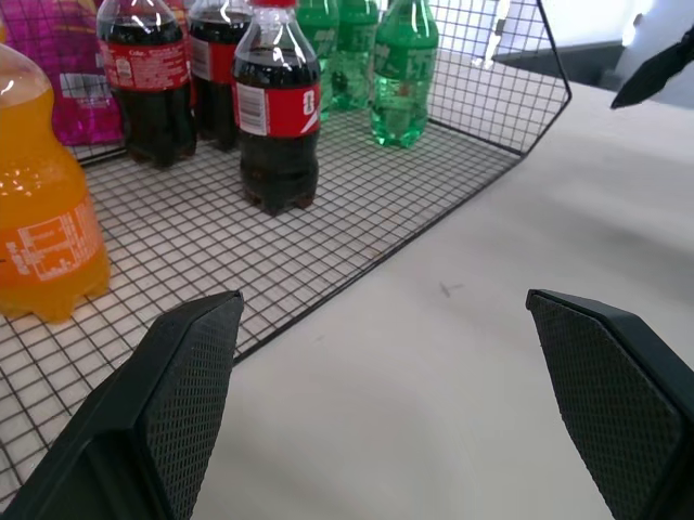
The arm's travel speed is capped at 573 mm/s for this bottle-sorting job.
In three-dimensional space, how far apart are the orange bottle at column 42, row 228 and the spot at column 188, row 367? No need to be exact.
Answer:
18cm
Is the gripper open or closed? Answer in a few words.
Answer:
It is open.
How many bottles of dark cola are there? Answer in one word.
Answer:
Three
How far is the spot at column 34, row 178 from the spot at column 54, row 351? No need to be exact.
Answer:
9cm
distance camera the orange bottle at column 42, row 228
No need to be exact.
Answer:
20cm
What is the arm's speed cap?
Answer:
The arm's speed cap is 573 mm/s.
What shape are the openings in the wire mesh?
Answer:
The openings in the wire mesh are roughly square.
please estimate depth for the spot at column 283, row 187
No need to be exact.
Answer:
31cm
